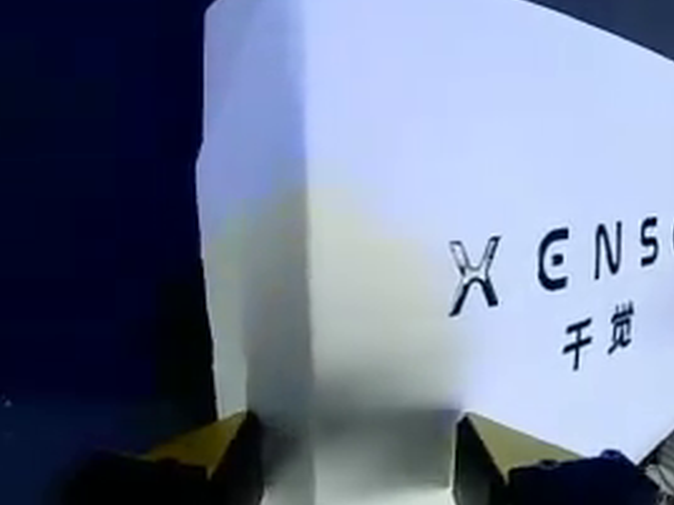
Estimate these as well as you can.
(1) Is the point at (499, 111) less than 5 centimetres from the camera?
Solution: no
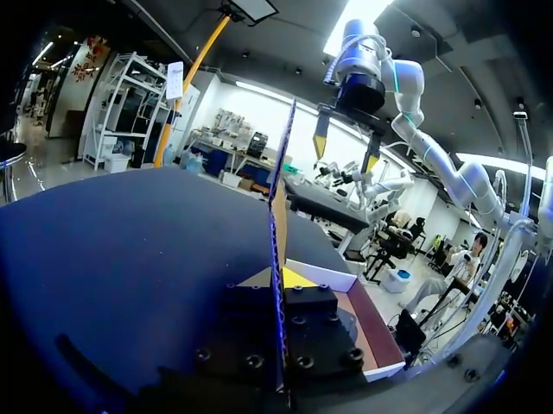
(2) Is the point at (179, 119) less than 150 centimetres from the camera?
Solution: no
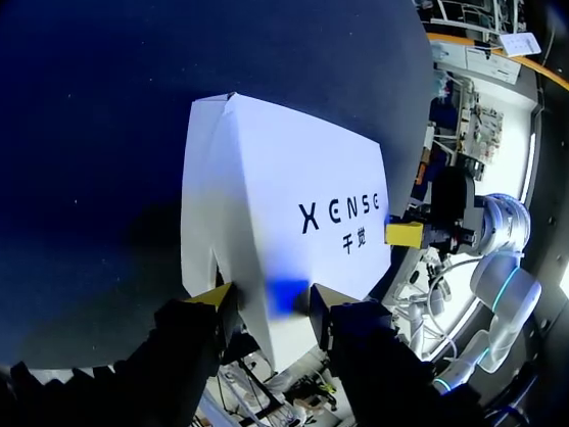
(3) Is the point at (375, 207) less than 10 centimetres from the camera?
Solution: no
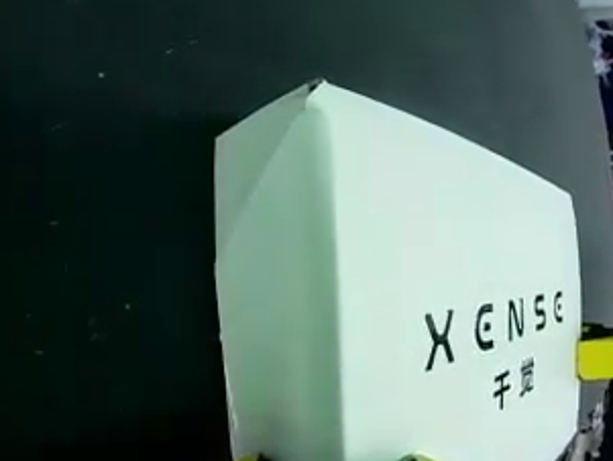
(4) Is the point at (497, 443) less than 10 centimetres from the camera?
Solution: no
